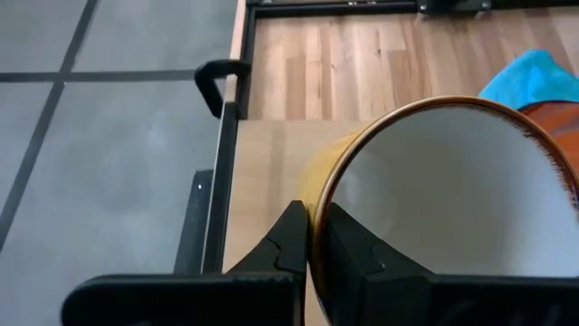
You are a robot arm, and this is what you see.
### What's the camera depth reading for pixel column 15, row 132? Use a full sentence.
The camera sees pixel column 15, row 132 at a depth of 1.538 m.

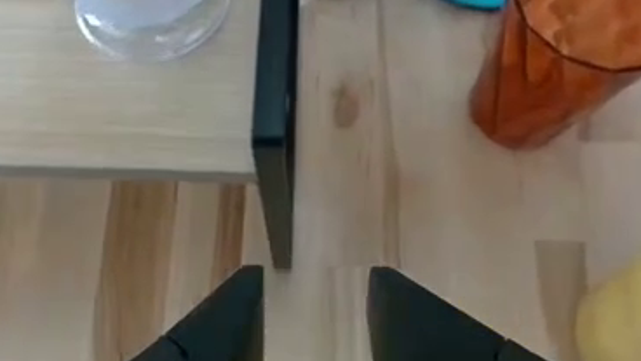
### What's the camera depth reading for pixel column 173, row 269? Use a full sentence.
The camera sees pixel column 173, row 269 at a depth of 0.345 m.

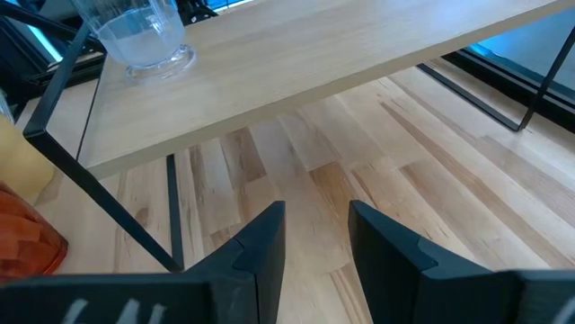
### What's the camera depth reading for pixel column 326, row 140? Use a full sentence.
The camera sees pixel column 326, row 140 at a depth of 0.372 m.

